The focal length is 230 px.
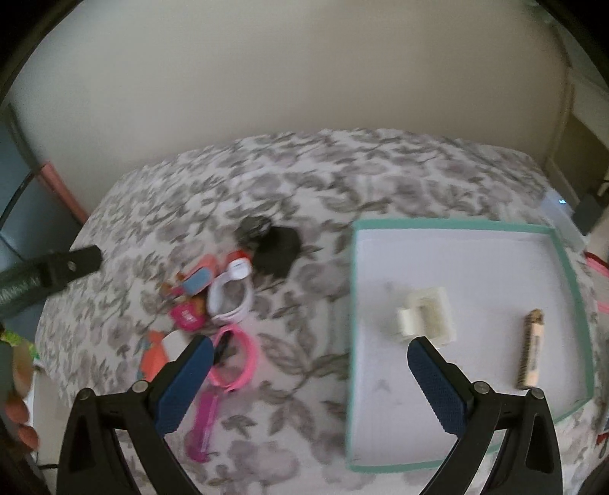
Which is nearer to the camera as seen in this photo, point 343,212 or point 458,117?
point 343,212

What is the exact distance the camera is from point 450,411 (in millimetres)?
61

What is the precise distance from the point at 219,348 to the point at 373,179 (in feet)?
0.940

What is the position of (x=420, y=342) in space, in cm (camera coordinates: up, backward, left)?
(-3.4, -9.5, -5.1)

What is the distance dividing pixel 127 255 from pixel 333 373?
0.411m

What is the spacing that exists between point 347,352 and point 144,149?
829 millimetres

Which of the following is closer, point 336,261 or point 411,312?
point 411,312

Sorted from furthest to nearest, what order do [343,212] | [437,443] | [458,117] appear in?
1. [458,117]
2. [343,212]
3. [437,443]

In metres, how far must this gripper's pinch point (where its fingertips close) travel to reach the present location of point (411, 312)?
0.101

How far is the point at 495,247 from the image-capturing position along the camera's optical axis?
21.6cm

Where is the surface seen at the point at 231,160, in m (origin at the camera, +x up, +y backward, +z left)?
(0.222, -0.430, 0.158)

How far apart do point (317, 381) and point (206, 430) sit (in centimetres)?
12.5

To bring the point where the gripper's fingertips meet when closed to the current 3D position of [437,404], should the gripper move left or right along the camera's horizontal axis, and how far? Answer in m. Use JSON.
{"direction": "right", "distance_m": 0.050}

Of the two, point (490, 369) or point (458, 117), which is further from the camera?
point (458, 117)

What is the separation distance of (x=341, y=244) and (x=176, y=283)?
225 mm

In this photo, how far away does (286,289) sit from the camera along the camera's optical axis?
0.249 m

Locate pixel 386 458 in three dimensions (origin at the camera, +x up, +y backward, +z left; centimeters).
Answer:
(-15.9, -14.1, -6.6)

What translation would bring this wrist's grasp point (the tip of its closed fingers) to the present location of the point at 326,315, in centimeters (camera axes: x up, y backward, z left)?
(-0.9, -9.6, -1.6)

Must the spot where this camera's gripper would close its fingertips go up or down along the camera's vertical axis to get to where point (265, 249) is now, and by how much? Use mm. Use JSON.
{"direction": "up", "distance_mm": 57}

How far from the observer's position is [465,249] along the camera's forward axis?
0.738 feet

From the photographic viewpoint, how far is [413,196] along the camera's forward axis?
28.3 cm

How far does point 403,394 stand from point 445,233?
0.177 metres

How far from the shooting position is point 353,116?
41.6 cm

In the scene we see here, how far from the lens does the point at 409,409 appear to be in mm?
160

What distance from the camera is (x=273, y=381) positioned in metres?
0.199

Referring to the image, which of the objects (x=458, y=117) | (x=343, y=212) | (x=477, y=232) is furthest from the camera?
(x=458, y=117)

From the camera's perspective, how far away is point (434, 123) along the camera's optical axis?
376 millimetres
